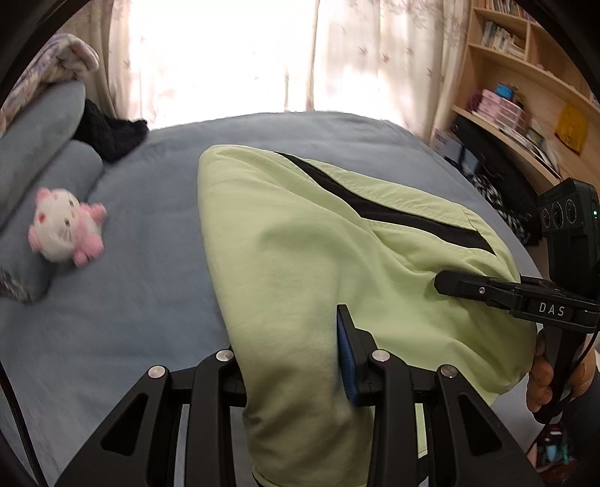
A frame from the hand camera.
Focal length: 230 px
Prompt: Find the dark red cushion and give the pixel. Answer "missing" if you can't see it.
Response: missing

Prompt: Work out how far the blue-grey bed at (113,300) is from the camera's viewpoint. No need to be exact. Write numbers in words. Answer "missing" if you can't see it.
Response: thirty-three centimetres

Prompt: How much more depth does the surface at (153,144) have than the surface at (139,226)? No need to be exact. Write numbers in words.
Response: twenty-seven centimetres

